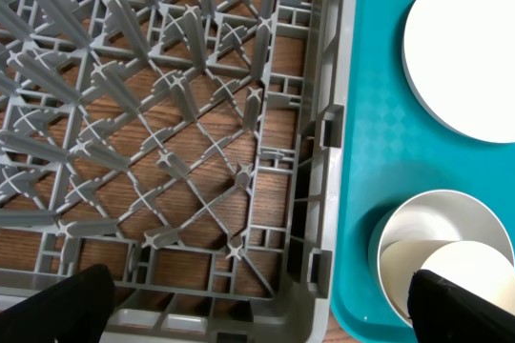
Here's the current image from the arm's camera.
Q1. In an unaltered print of this photo, which half, left or right, should you tell a friend to check for the part of the teal tray near (408, 157)?
A1. right

Q2. If the gripper swept sideways toward the white cup near (465, 261), which of its sides, right or left, would the gripper reach last, as seen from the camera?
A2. right

Q3. Should an alarm that triggers when the white cup near (465, 261) is right of the gripper in the camera view stay silent?
A3. no

